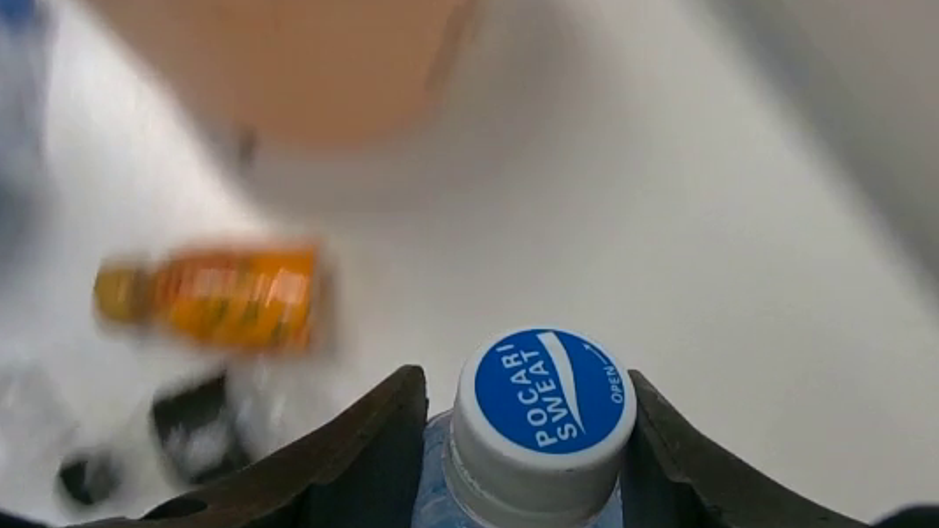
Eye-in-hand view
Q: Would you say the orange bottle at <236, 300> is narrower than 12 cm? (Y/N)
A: Y.
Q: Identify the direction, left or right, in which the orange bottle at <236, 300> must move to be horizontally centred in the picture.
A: right
